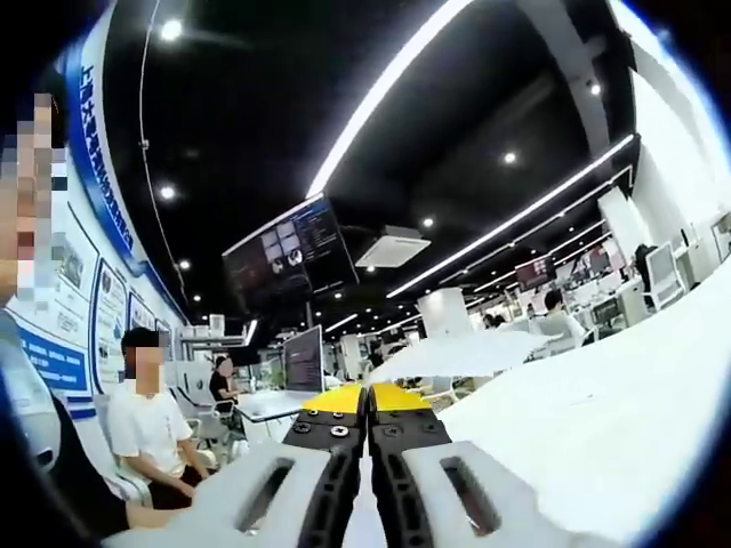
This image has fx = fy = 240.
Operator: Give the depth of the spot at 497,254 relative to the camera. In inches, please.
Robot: Maybe 197.2 inches.
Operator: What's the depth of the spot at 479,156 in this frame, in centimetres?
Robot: I'd estimate 249.4 centimetres.
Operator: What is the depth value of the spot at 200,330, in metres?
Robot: It's roughly 3.993 metres from the lens.
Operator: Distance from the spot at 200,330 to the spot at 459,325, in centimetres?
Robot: Straight line: 557.8 centimetres.
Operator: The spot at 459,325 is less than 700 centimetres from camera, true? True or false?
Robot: True
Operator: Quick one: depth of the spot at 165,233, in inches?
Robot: That's 97.5 inches.
